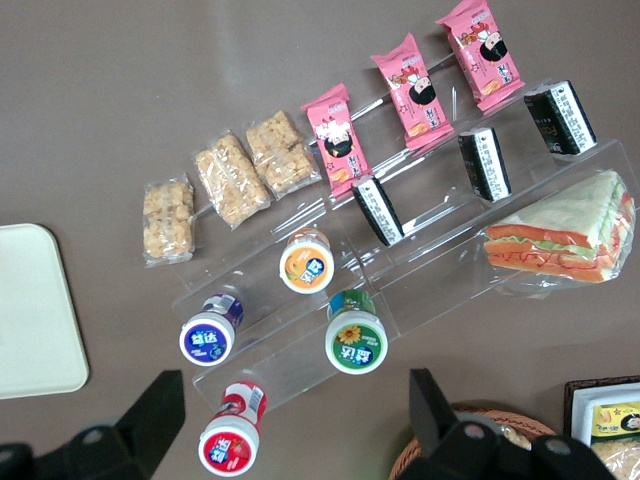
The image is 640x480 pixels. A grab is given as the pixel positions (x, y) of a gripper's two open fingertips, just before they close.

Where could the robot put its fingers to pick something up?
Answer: [[387, 126], [432, 77]]

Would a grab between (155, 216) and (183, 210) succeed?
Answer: No

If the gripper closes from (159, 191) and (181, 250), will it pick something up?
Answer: No

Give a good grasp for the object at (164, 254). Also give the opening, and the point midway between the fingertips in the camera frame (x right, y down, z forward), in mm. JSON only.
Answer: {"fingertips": [[140, 225], [200, 217]], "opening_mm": 85, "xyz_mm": [-208, -26, 521]}

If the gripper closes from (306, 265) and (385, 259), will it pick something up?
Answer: No

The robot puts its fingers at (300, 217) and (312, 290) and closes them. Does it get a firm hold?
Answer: No

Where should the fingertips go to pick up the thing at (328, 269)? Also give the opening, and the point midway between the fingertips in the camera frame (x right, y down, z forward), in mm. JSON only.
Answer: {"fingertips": [[278, 280], [329, 231]], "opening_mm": 77, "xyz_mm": [-22, 16, 414]}

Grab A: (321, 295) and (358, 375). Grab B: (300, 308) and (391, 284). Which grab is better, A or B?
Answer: A

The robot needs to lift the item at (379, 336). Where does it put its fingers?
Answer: [[314, 335], [392, 322]]

